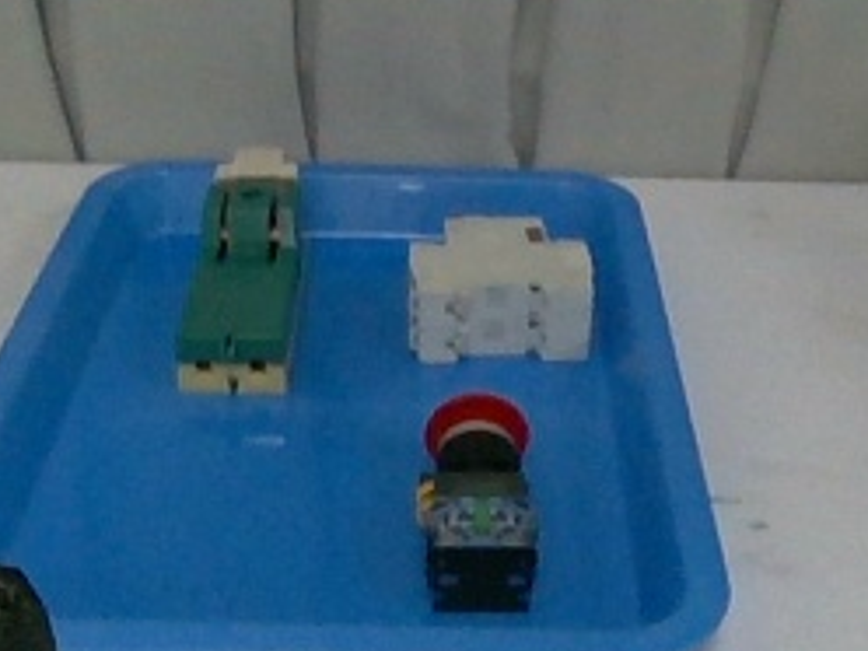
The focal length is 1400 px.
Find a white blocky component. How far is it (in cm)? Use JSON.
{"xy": [498, 288], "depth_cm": 56.5}
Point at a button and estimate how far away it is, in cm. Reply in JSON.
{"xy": [470, 488], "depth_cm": 46.4}
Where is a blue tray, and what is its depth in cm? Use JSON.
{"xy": [82, 498], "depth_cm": 50.0}
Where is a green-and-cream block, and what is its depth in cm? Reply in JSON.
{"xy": [243, 295], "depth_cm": 56.5}
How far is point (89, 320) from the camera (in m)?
0.580
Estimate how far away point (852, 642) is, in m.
0.460
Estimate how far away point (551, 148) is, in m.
0.727
